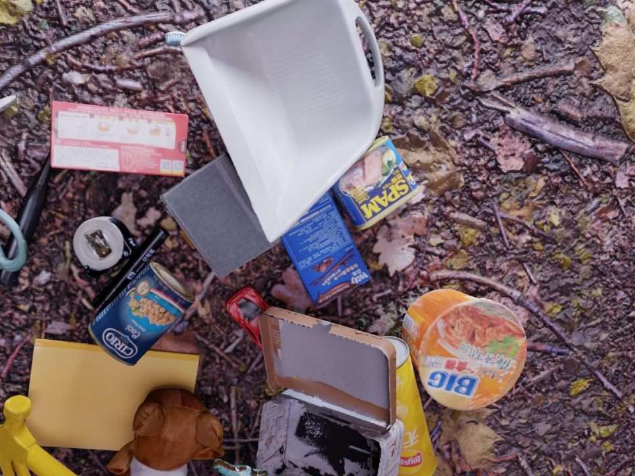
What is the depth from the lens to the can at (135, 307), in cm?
74.8
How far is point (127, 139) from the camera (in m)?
0.71
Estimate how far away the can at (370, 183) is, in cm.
78.8
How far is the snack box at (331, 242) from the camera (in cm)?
80.2
